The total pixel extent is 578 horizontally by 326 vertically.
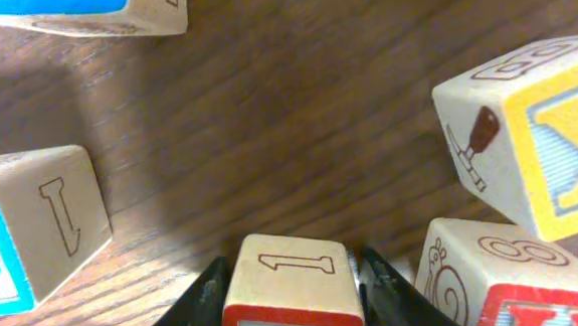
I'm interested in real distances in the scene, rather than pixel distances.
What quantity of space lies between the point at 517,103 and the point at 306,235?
0.061 metres

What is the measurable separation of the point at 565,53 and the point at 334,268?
0.066m

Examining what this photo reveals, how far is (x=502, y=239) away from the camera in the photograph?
0.081m

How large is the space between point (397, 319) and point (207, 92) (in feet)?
0.227

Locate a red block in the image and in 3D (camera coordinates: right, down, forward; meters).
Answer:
(292,270), at (0.001, 0.027, 0.082)

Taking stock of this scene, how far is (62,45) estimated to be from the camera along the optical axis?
0.273 ft

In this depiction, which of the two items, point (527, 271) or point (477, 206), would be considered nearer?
point (527, 271)

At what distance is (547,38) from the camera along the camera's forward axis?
81mm

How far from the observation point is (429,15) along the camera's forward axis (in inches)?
3.15

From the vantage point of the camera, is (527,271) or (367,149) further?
(367,149)

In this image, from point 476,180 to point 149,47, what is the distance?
0.087 metres

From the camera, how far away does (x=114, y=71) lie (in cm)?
8.5

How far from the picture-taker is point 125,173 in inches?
3.61

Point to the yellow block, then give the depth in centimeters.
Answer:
(531, 124), 5.6 centimeters

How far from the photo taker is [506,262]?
0.071m

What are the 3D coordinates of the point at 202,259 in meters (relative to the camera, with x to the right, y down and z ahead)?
(-0.026, 0.029, 0.098)

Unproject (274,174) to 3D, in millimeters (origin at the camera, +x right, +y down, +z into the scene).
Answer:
(-4, 3, 91)

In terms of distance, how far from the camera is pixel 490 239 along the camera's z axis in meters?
0.081
